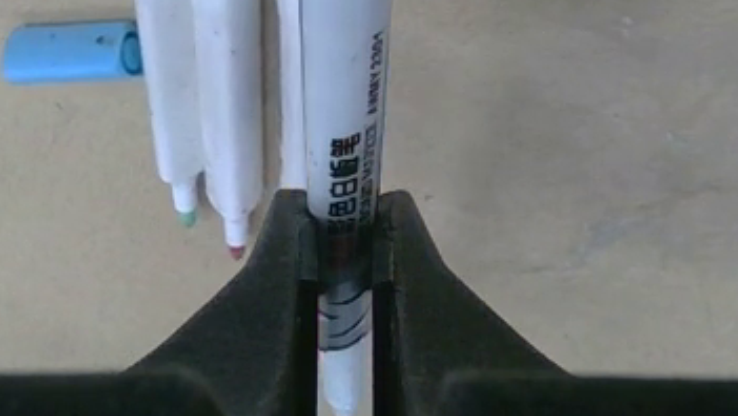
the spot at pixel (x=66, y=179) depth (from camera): 228 mm
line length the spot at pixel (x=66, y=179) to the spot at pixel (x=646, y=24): 146 mm
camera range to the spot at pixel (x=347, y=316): 133 mm
